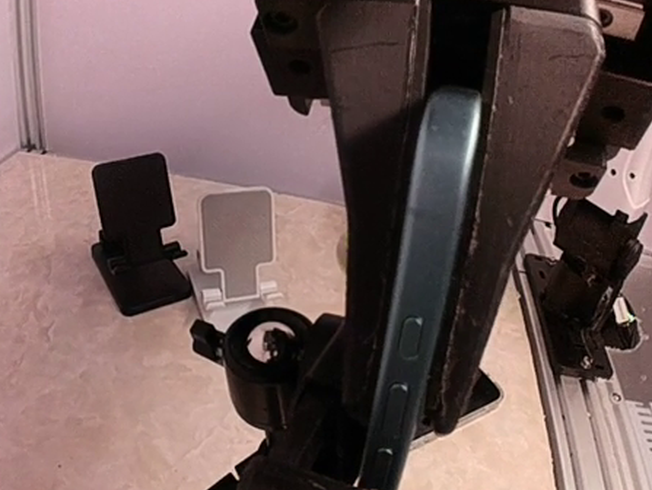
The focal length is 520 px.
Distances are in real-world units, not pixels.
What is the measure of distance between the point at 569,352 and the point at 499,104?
45.4 centimetres

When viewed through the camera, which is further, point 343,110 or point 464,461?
point 464,461

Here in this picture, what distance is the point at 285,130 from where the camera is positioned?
69.6 cm

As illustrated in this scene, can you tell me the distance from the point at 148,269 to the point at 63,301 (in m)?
0.088

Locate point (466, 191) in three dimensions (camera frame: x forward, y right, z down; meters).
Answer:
(0.069, 0.019, -0.007)

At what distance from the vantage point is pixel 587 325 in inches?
19.36

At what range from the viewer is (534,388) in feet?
1.418

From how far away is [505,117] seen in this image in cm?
8.2

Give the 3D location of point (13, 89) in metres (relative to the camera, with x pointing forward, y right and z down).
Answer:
(0.664, -0.471, -0.246)

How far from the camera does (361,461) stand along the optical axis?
3.32 inches

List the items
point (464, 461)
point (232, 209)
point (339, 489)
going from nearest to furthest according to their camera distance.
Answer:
point (339, 489)
point (464, 461)
point (232, 209)

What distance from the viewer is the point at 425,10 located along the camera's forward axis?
87 millimetres

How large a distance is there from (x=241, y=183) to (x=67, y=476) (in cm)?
51.8

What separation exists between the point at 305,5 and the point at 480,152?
0.156 feet

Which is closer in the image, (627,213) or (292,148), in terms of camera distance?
(627,213)

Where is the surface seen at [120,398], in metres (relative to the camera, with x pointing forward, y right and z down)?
(0.357, -0.156, 0.115)

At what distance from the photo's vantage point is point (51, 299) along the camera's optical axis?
1.419 feet

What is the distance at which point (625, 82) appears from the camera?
100 mm

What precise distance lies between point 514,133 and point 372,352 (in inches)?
1.73

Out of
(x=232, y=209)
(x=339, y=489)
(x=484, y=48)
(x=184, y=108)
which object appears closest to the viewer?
(x=339, y=489)

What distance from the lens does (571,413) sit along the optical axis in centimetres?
40.9

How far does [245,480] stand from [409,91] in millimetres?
71

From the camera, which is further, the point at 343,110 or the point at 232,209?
the point at 232,209
